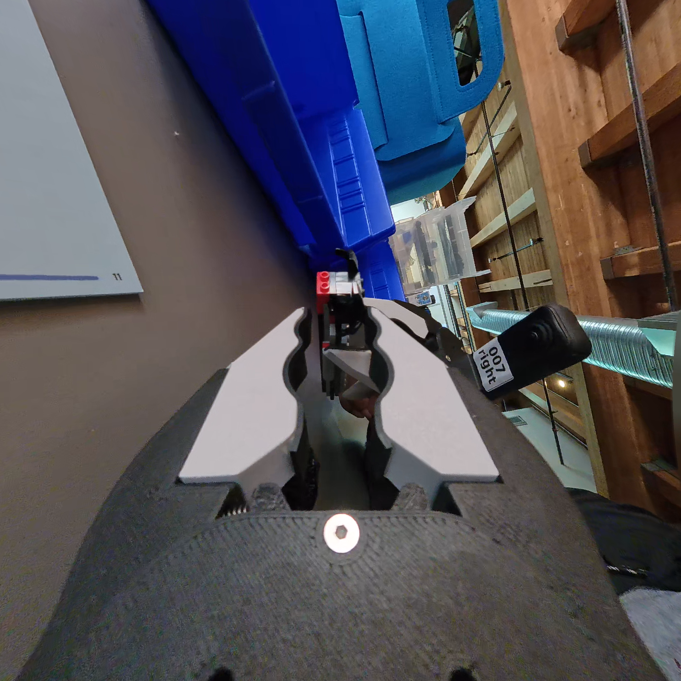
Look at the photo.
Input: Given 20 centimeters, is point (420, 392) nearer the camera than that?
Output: yes
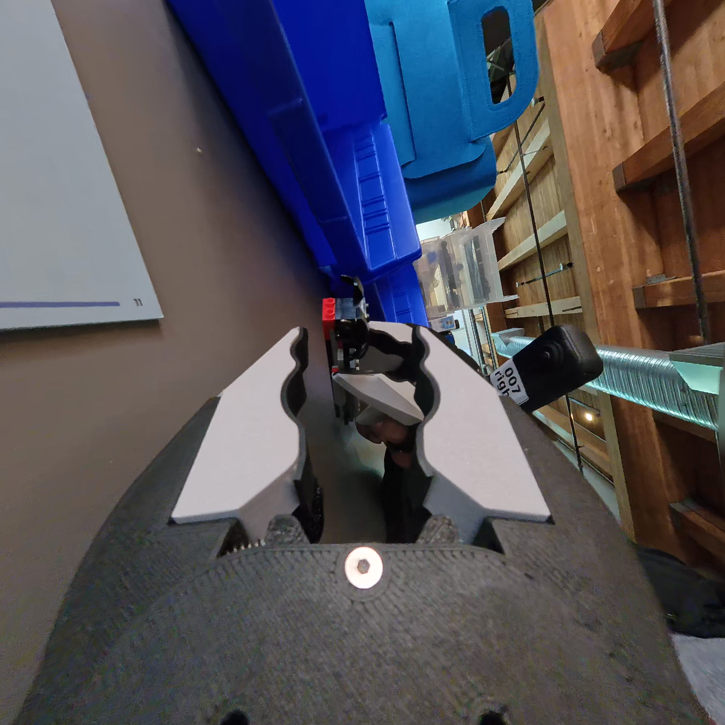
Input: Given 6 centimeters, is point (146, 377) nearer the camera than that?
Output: no
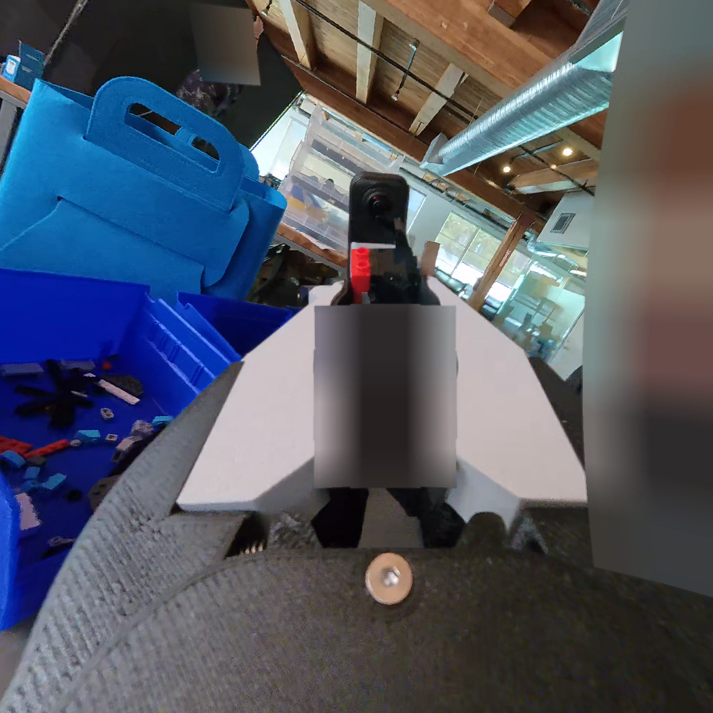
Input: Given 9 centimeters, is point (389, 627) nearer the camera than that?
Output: yes
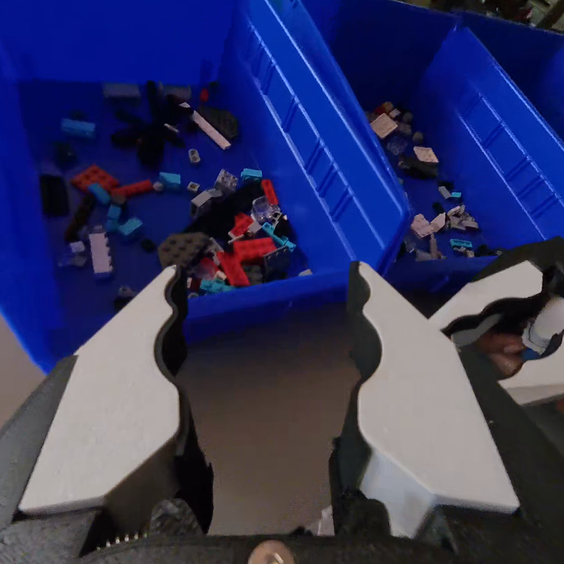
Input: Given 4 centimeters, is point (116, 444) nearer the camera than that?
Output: no
